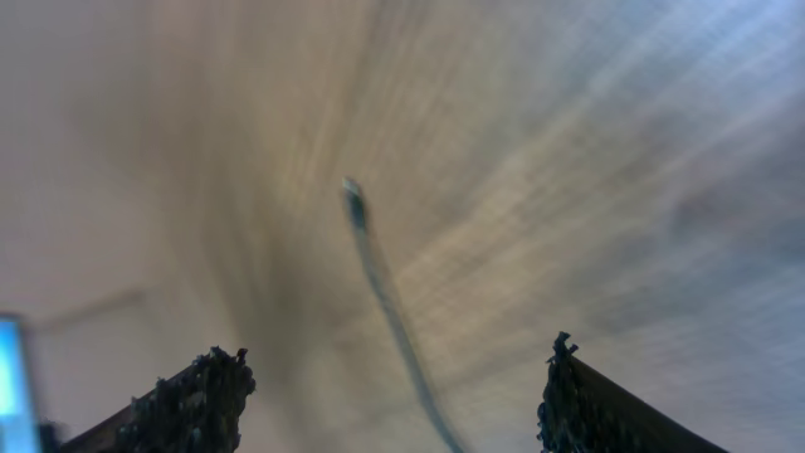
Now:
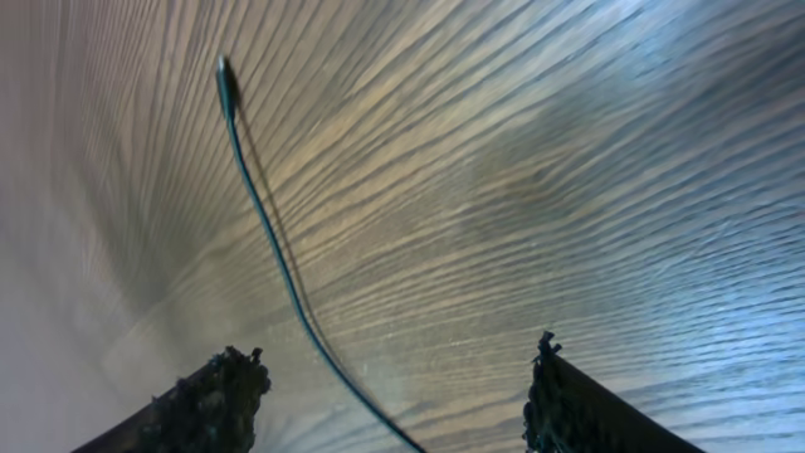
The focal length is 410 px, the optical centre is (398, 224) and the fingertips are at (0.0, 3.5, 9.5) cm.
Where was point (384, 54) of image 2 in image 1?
[496, 174]
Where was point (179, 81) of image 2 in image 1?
[306, 198]
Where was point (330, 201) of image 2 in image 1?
[452, 300]
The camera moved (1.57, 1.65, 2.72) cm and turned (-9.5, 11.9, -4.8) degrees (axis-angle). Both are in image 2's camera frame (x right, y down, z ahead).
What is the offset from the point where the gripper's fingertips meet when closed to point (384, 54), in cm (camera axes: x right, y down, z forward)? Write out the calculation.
Match in image 1: (496, 174)
Lens distortion: small
Without the rotation = (496, 174) rotated by (9.5, -11.9, 4.8) degrees = (417, 110)
Parallax in y = 110 - 54 = 56 px
Pixels from centre = 110 - 224 = -114 px
Depth = (focal length * move down - pixels from centre * move ahead) / parallax = (410 * 1.65 - (-114) * 2.72) / 56 = (676.5 - (-310.08)) / 56 = 986.58 / 56 = 17.6 cm
Right of the camera = (x - centre x) * depth / focal length = (384 - 398) * 17.6 / 410 = -0.6 cm
Down from the camera = (y - centre y) * depth / focal length = (54 - 224) * 17.6 / 410 = -7.3 cm
Offset = (right, down, depth) - fingertips = (-0.6, -7.3, 17.6) - (0.0, 3.5, 9.5) = (-0.6, -10.8, 8.1) cm
Would the fingertips close on that exact spot? no
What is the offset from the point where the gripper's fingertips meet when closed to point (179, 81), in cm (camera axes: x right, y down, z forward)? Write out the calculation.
Match in image 1: (306, 198)
Lens distortion: small, but the shift is too small to rely on once the turn is undone
Estimated depth: about 26.1 cm
Right of the camera: about -14.1 cm
Down from the camera: about -9.2 cm
Offset = (right, down, depth) - fingertips = (-14.1, -9.2, 26.1) - (0.0, 3.5, 9.5) = (-14.1, -12.7, 16.6) cm
Would the fingertips close on that exact spot? no
